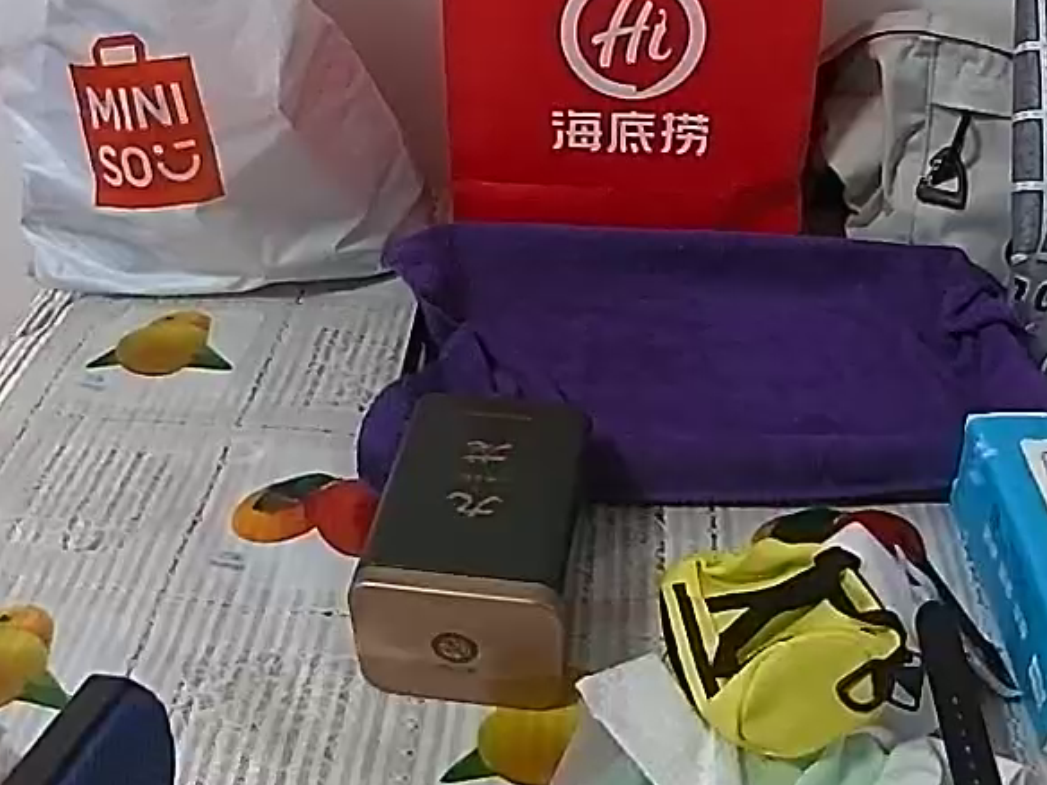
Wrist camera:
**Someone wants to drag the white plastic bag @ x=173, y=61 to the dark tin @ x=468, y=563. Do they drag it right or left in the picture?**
right

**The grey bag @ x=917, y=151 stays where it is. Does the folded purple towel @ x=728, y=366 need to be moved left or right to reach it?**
right

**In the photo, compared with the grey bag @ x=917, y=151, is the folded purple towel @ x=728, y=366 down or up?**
down

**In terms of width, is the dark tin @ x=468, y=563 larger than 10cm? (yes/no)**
no

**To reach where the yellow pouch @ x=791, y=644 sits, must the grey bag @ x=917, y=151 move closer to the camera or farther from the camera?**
closer

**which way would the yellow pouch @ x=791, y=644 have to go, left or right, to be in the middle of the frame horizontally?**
left

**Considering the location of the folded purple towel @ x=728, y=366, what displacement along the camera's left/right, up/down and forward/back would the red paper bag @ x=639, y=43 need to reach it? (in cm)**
5.0cm to the right, 19.1cm down and 1.5cm back

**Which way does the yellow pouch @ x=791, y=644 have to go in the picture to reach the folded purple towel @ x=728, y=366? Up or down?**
up

